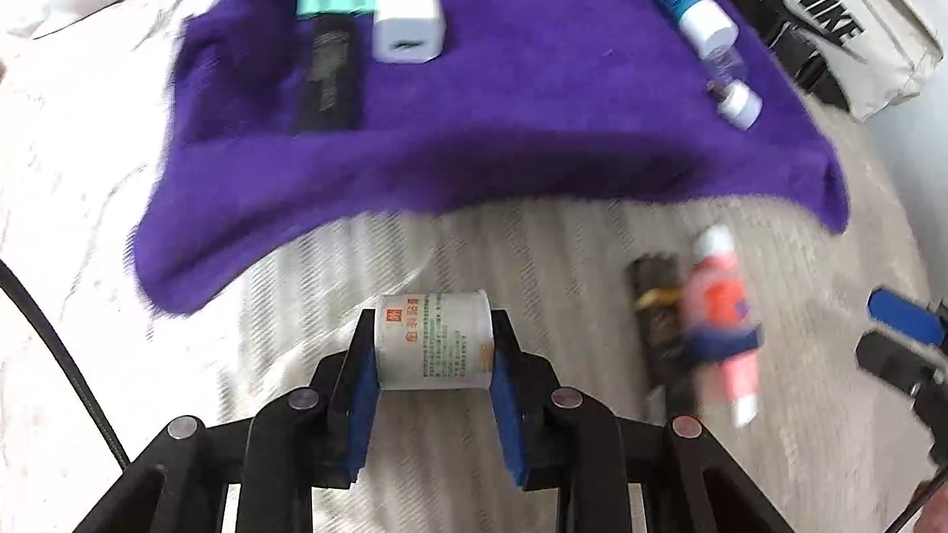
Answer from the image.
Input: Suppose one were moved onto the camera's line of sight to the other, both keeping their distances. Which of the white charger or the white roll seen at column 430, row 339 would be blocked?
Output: the white charger
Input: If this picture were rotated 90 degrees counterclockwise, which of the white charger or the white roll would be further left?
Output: the white charger
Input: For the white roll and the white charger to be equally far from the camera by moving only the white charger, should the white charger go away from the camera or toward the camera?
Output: toward the camera
